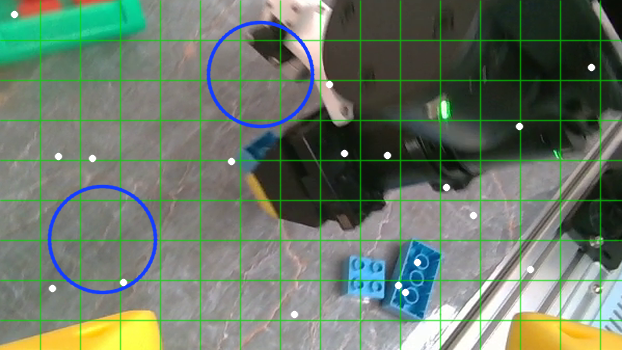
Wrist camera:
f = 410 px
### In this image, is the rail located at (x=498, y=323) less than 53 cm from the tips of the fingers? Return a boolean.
True

